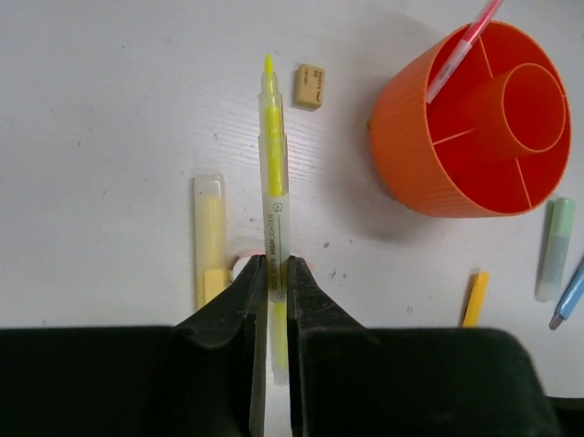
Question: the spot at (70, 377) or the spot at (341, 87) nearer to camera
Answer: the spot at (70, 377)

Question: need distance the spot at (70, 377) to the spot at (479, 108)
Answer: about 28.5 cm

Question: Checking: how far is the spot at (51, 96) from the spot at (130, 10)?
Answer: about 8.8 cm

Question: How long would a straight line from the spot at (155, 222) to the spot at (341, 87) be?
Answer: about 20.2 cm

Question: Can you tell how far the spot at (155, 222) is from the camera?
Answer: about 27.4 cm

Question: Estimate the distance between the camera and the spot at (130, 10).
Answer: about 27.5 cm

